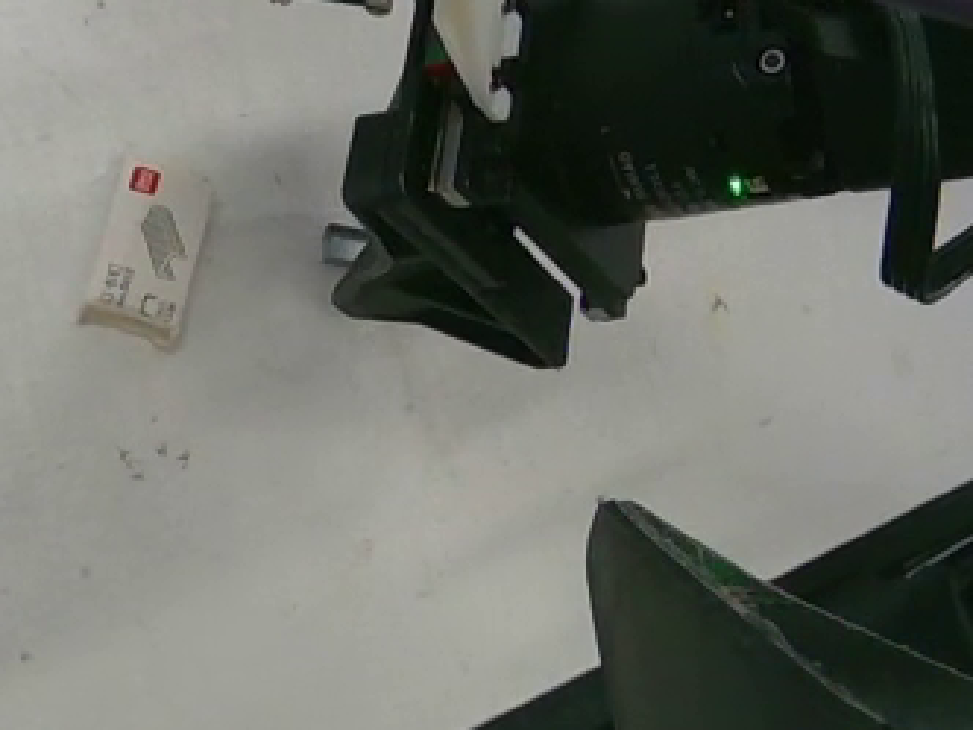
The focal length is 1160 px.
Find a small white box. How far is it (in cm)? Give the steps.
Position in the image: (162, 206)
Endpoints: (129, 328), (174, 170)
Apparent span = √((174 − 129)² + (328 − 170)²) = 164 px
Physical span ≈ 5.2 cm
Distance from the camera = focal length × physical span / apparent span = 1160 × 5.2 / 164 = 36.8 cm
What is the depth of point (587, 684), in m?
0.402
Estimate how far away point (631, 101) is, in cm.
24.9
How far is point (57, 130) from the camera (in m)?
0.365
